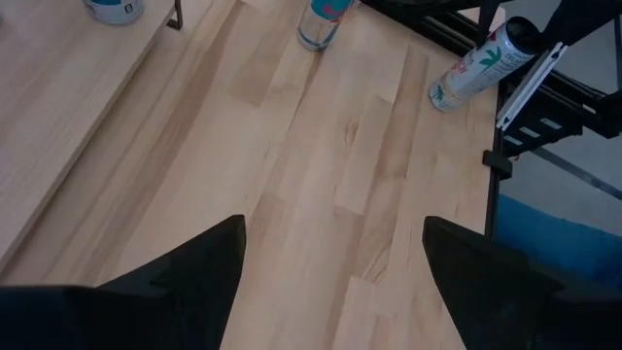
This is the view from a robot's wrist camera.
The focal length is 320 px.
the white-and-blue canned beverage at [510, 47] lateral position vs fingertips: 22.9 cm to the right.
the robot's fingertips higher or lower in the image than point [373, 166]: Lower.
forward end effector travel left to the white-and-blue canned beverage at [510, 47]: 31.5 cm.
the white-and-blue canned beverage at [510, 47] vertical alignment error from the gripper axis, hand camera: 7.6 cm up.
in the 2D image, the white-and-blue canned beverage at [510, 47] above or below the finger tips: Above.
